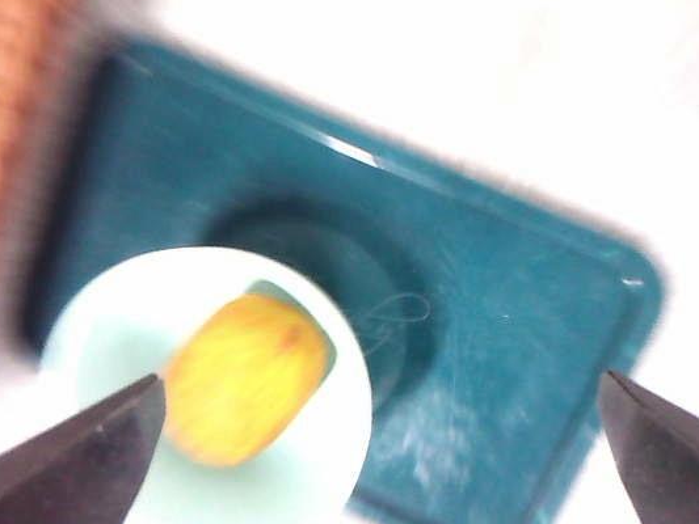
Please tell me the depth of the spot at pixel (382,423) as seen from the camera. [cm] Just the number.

26.7

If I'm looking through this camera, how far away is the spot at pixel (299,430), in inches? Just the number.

10.2

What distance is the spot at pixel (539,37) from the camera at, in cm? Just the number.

22.8

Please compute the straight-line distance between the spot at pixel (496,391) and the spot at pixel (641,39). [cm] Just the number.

15.4

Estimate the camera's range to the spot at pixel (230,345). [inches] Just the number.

8.3

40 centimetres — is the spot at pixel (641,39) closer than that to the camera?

yes

